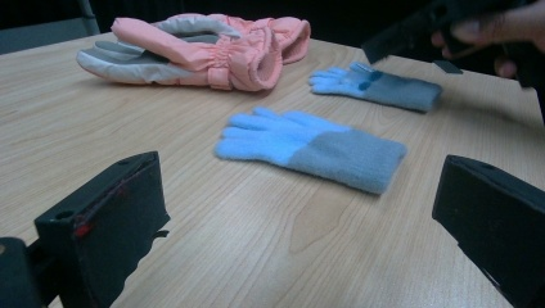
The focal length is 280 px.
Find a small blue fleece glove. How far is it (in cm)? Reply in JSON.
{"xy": [293, 140], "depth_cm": 20.3}
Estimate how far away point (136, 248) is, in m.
0.078
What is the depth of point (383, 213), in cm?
16.7
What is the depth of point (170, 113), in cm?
25.5
